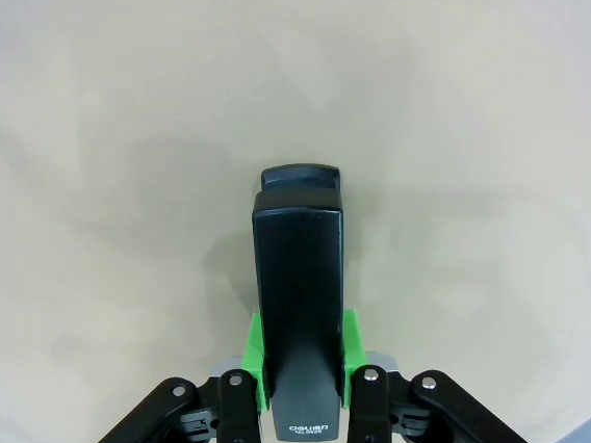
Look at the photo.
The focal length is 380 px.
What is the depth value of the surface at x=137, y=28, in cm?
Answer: 14.8cm
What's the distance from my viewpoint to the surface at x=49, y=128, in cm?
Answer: 15.9cm
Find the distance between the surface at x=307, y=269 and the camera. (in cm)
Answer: 10.9cm
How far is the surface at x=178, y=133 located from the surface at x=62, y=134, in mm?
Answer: 64mm
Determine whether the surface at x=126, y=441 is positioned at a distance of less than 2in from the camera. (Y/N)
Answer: N
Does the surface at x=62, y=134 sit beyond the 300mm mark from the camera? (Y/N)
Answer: N
